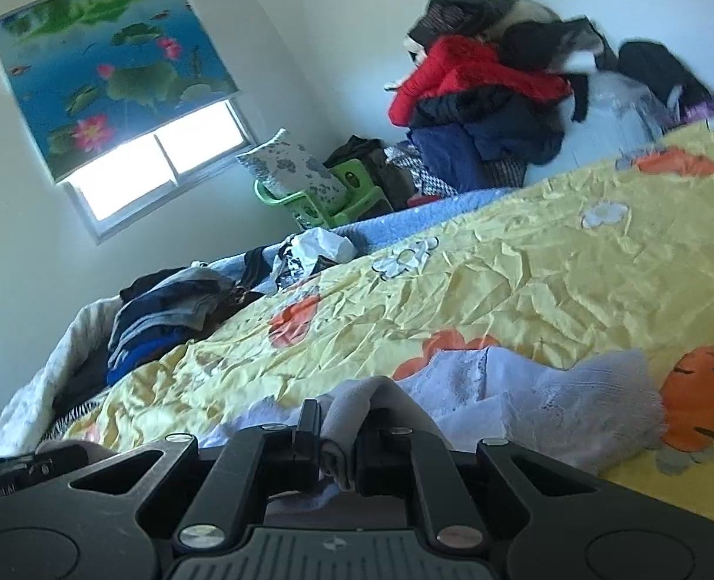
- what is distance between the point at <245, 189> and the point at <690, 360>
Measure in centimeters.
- That's roughly 249.2cm.
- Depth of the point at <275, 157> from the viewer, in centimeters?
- 222.4cm from the camera.
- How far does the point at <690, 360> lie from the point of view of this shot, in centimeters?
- Roughly 22.0cm from the viewpoint.
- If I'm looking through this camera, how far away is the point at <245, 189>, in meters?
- I'd estimate 2.469m.
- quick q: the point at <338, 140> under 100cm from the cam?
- no
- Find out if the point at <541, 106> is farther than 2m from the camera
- no
